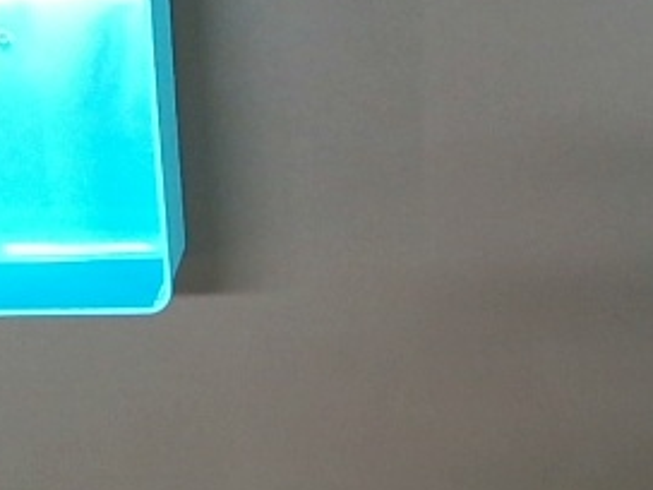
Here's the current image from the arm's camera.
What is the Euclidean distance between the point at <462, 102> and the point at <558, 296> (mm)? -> 150 millimetres
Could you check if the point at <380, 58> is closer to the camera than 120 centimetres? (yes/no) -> yes
